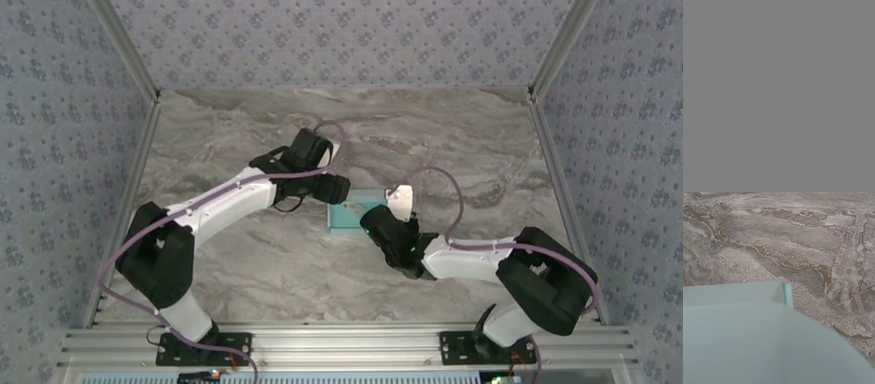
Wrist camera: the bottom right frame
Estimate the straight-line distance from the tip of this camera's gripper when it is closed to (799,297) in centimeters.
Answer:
10.0

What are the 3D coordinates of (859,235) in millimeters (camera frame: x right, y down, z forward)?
(128, -83, 238)

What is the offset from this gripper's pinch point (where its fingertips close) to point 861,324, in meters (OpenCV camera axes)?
(0.083, 0.004, 0.071)

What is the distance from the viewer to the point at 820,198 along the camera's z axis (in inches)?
11.87

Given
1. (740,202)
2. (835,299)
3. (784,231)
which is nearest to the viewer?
(835,299)

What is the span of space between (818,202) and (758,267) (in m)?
0.19

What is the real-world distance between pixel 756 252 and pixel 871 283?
0.16 meters

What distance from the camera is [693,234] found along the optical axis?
26.6 cm

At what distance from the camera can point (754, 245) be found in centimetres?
24.2

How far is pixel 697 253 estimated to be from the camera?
0.24 meters

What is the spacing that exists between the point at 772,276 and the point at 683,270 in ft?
0.41

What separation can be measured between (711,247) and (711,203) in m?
0.13

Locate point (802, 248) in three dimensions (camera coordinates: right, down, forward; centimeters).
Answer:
(3.5, -5.9, 23.2)

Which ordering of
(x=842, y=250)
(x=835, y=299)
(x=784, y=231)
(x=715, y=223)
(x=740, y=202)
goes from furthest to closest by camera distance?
1. (x=740, y=202)
2. (x=715, y=223)
3. (x=784, y=231)
4. (x=842, y=250)
5. (x=835, y=299)

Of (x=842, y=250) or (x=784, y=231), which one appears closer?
(x=842, y=250)

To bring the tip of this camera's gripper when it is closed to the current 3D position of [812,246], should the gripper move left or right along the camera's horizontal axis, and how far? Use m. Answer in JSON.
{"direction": "right", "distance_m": 0.044}

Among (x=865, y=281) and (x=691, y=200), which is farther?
(x=691, y=200)

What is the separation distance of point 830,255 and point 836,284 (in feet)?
0.16

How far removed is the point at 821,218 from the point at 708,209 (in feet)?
0.70

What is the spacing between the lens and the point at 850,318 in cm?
16.8

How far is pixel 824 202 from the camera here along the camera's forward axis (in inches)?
11.58

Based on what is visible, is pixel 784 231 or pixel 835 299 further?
pixel 784 231

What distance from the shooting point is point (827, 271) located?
0.673ft

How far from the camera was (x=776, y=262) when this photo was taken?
220mm

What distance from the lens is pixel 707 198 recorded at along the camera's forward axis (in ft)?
1.07

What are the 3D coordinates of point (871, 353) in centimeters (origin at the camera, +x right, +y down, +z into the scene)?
(9.1, 6.5, 14.8)
